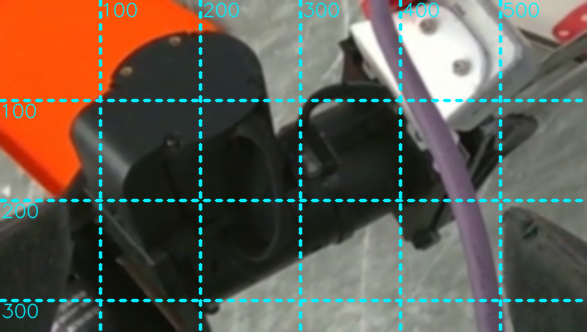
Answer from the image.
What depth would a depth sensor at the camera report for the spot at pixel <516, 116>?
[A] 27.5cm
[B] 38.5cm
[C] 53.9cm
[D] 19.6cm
B
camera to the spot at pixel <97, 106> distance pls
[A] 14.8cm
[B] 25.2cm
B
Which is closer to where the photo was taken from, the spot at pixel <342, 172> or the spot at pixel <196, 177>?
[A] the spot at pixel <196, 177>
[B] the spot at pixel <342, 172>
A
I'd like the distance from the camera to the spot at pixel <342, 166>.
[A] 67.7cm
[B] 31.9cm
B
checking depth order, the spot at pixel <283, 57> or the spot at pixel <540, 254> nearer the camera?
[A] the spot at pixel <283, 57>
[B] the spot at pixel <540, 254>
B
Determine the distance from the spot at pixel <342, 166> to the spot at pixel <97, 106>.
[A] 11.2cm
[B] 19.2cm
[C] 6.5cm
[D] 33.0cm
A
